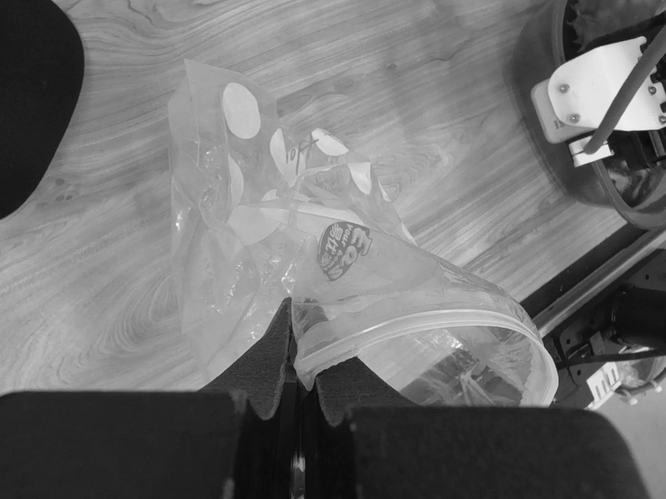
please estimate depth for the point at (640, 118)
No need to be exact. about 0.30 m
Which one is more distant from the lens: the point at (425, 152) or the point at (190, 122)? the point at (425, 152)
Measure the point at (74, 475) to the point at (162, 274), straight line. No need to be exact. about 0.31 m
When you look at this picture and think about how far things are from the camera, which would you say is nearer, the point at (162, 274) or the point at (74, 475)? the point at (74, 475)
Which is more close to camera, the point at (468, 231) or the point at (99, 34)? the point at (99, 34)
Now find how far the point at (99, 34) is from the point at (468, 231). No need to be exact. about 0.34 m
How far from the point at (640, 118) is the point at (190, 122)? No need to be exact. about 0.30 m
